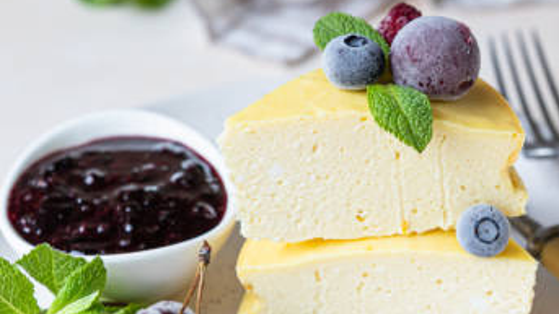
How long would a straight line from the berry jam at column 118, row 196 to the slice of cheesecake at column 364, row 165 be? 2.8 in
